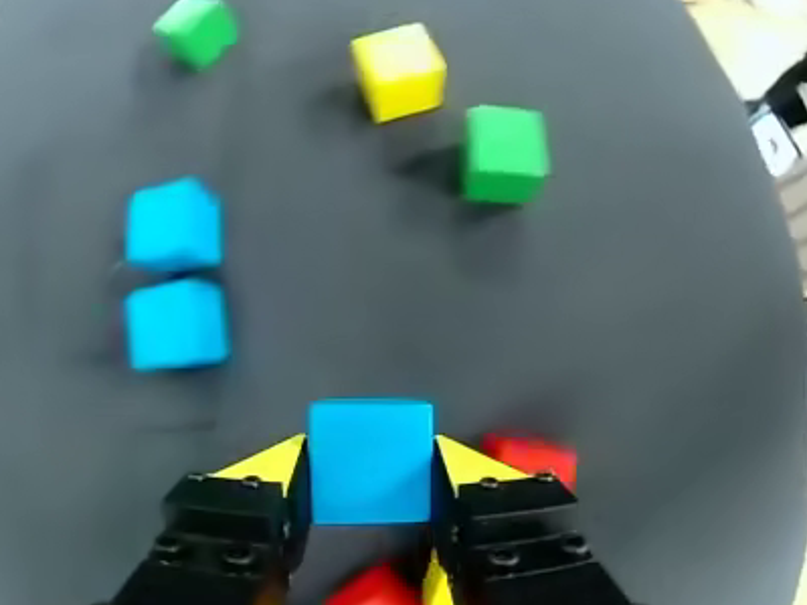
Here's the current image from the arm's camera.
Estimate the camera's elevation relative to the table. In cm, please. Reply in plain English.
It's 17.4cm up.
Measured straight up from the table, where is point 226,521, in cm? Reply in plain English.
It's 10.2cm up.
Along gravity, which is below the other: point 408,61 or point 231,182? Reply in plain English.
Point 231,182 is lower.
